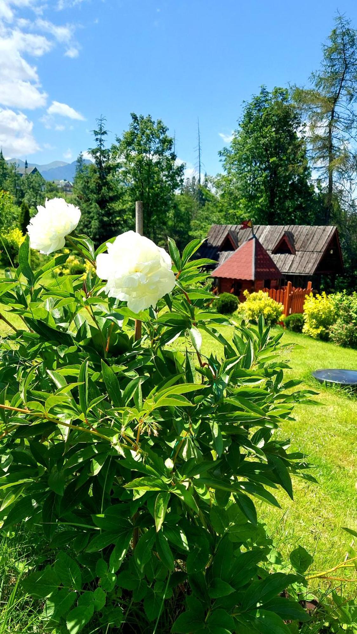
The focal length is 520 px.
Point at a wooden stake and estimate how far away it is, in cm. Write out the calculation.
Location: (139, 230)
Edges: (136, 339), (139, 200)
Apparent span = sqrt((139 - 136)**2 + (339 - 200)**2) = 139 px
Actual span ~ 29.2 cm
Depth = focal length * actual span / apparent span = 520 * 29.2 / 139 = 109.2 cm
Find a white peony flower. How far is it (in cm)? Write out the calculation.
Location: (136, 270)
Edges: (107, 242), (162, 296)
Apparent span = sqrt((162 - 107)**2 + (296 - 242)**2) = 77 px
Actual span ~ 14.6 cm
Depth = focal length * actual span / apparent span = 520 * 14.6 / 77 = 98.6 cm
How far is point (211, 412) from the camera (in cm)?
102.5
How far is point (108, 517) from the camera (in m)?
1.020
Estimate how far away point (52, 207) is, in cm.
103.8
